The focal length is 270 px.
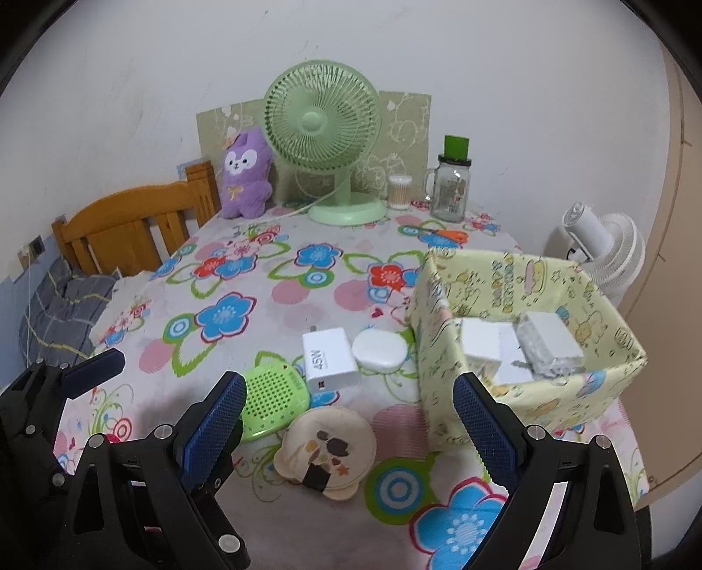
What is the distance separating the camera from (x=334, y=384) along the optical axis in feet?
0.763

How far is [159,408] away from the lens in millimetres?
211

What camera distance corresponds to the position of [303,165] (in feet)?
1.456

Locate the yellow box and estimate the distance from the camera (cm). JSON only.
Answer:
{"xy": [517, 403], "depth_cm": 11.9}

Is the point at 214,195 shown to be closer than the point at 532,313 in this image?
No

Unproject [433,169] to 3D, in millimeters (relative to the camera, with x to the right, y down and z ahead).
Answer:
(210, -328, 597)

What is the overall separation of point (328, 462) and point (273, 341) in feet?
0.491

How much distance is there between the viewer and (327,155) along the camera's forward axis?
40.8 cm

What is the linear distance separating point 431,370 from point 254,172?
55.8 cm

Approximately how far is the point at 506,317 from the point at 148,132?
94.2cm

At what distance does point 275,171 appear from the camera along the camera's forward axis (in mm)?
616

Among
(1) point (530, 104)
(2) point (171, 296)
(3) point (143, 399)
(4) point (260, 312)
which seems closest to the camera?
(3) point (143, 399)

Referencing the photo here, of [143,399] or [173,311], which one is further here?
[173,311]

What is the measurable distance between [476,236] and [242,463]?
529 millimetres

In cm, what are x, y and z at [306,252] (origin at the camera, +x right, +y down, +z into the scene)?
(-7.1, -8.0, 43.9)

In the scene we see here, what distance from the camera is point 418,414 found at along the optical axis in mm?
215

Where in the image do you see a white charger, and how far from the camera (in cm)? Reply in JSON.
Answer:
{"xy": [327, 358], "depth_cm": 23.6}

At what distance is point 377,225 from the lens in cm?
51.8

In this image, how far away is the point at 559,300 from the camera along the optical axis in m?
0.249
